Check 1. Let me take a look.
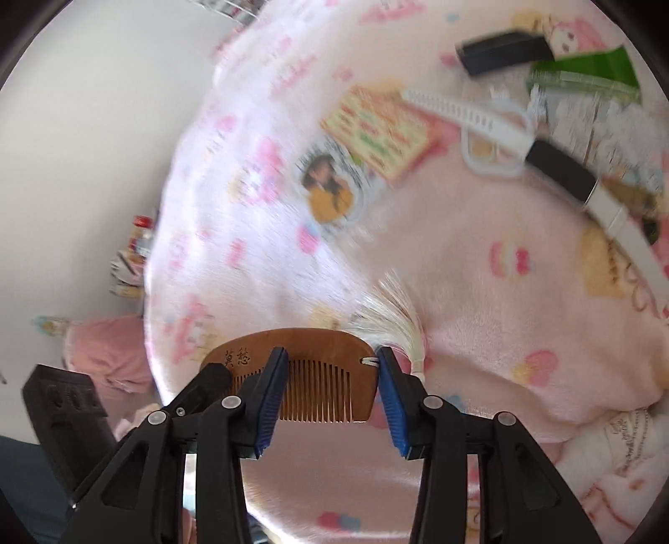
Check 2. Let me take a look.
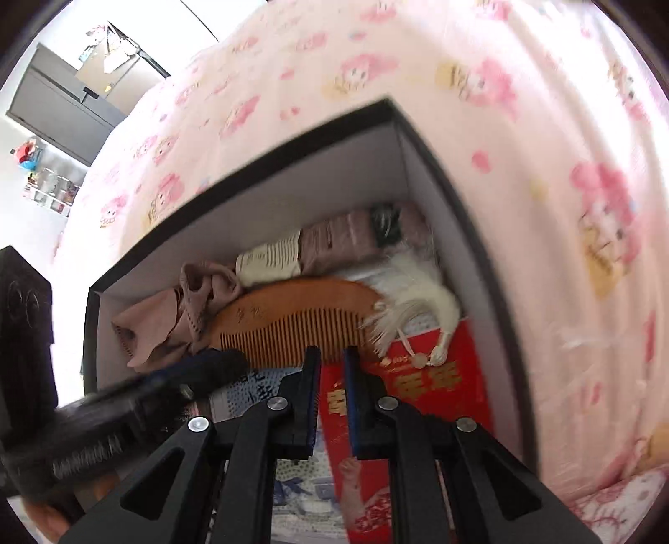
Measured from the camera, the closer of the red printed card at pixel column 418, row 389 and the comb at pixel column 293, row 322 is the red printed card.
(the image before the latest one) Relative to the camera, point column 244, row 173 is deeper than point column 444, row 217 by 0.146 m.
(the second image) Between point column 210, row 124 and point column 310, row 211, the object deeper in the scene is point column 210, row 124.
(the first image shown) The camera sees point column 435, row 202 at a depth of 0.160 m.
